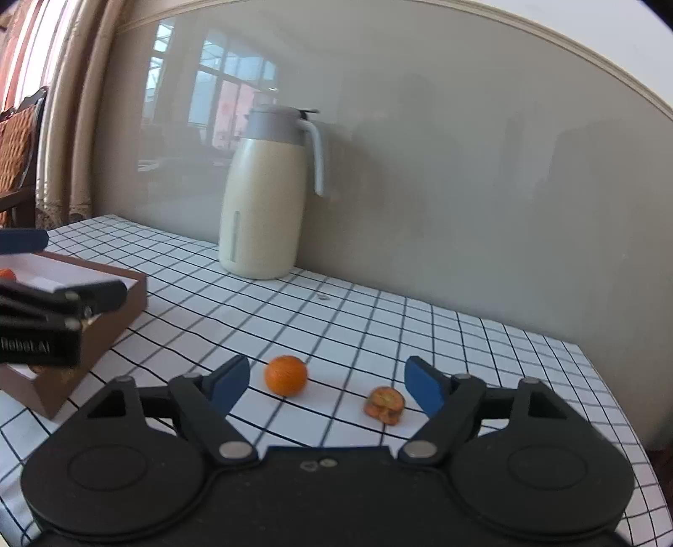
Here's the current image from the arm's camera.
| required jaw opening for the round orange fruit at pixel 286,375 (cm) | 3.9 |
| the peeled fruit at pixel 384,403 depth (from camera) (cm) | 26.4 |
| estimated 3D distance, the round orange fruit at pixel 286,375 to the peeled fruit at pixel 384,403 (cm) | 9.1 |
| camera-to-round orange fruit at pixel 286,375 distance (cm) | 26.9 |
